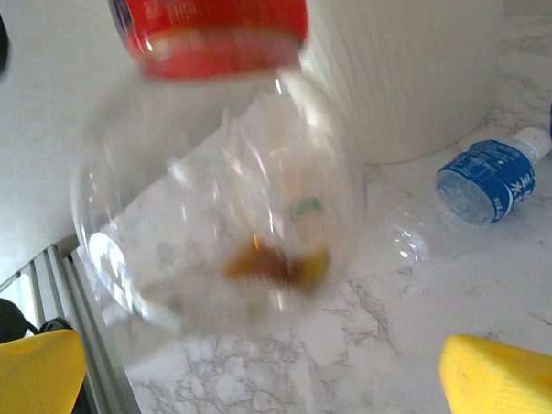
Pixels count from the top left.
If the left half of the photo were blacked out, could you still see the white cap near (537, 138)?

yes

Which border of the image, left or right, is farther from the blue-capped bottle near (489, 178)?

left

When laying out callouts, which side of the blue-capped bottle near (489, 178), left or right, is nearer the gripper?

left

